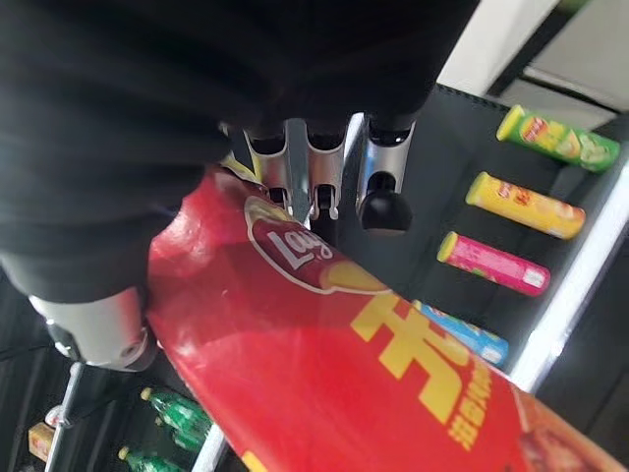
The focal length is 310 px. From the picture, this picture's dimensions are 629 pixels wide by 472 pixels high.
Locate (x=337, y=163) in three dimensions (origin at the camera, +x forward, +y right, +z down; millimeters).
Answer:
(134, 17, -38)

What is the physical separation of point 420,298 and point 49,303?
2.877 feet

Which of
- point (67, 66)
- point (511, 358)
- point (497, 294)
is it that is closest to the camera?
point (67, 66)

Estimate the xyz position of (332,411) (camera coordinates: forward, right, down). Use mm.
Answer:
(76, 8, 39)

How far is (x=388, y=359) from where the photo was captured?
0.269 ft

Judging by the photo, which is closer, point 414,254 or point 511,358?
point 511,358

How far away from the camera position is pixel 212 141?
65 mm

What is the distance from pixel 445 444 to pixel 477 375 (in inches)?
0.90

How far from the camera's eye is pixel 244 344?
0.086 metres

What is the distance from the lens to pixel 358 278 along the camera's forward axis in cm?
10.3

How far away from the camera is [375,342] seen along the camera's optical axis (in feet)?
0.279

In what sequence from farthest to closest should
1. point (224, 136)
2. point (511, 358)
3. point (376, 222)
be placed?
point (511, 358) → point (376, 222) → point (224, 136)

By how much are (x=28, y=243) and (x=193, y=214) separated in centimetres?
5.3

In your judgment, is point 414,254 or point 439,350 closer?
point 439,350

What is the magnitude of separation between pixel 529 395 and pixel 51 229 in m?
0.125

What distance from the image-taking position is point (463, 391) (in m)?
0.079

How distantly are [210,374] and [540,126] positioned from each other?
761mm

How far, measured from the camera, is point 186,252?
0.344ft

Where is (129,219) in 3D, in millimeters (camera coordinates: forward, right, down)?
(68, -37, -7)

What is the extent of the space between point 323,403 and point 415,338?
1.27 inches

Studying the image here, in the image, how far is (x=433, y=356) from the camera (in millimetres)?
85

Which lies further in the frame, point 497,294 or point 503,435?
point 497,294

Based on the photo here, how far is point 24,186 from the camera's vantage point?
5.2cm
